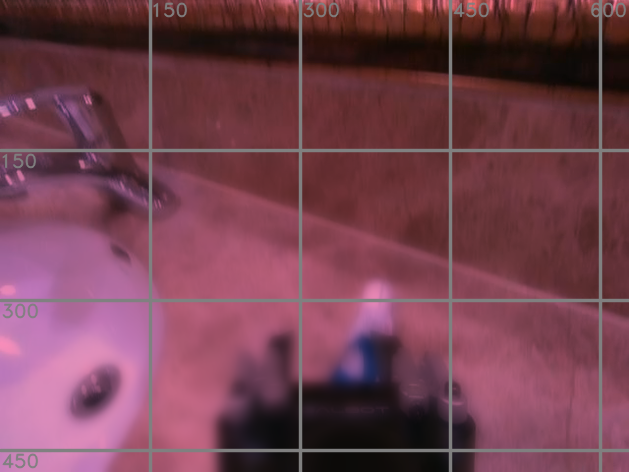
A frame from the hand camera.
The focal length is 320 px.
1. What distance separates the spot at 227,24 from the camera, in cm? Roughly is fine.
The depth at the spot at 227,24 is 31 centimetres.
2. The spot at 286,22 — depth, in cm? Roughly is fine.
The spot at 286,22 is at a depth of 28 centimetres.
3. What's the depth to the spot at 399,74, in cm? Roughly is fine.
The camera is separated from the spot at 399,74 by 27 centimetres.
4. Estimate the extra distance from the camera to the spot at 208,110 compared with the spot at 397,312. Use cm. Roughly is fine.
The camera's distance to the spot at 208,110 is greater than its distance to the spot at 397,312 by 11 centimetres.
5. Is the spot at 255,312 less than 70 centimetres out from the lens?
yes
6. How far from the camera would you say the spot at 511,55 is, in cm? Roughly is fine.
In this image, the depth of the spot at 511,55 is roughly 22 centimetres.
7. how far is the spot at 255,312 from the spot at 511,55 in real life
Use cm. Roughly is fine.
A straight line from the spot at 511,55 to the spot at 255,312 would be 25 centimetres long.
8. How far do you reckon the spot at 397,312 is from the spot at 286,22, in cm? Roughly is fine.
In the real scene, the spot at 397,312 and the spot at 286,22 are separated by 21 centimetres, point to point.
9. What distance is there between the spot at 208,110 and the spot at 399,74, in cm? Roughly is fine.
Straight-line distance, the spot at 208,110 to the spot at 399,74: 24 centimetres.
